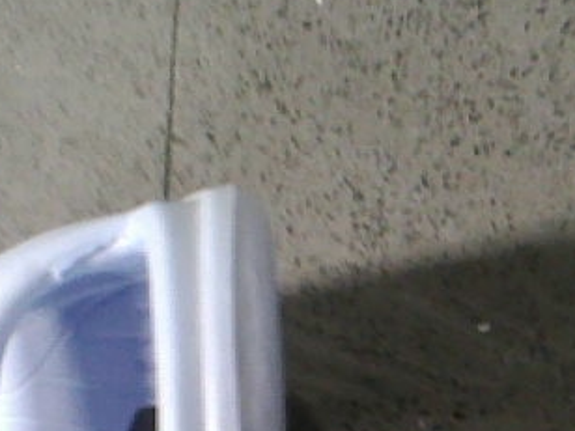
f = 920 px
In this image, the depth of the surface at [467, 381] is roughly 9.1 inches.
Of the surface at [335, 152] and the surface at [25, 206], the lower depth value goes to the surface at [335, 152].
The surface at [17, 349] appears at a camera distance of 6.5 inches.
